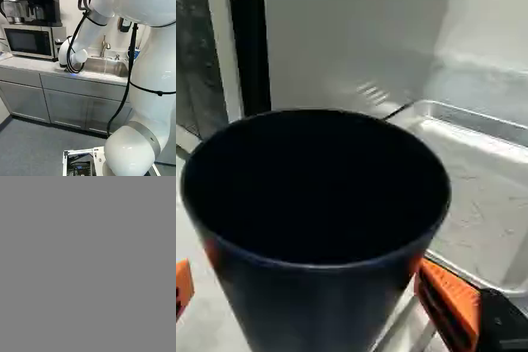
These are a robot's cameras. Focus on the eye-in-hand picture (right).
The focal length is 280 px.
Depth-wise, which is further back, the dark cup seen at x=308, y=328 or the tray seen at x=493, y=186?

tray

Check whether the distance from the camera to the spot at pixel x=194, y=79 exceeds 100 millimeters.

Yep.

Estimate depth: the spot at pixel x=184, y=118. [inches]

11.4

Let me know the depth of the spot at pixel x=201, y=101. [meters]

0.251

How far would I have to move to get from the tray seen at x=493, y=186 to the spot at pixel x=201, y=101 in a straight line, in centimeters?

34.6

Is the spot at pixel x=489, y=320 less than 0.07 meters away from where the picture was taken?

Nope.

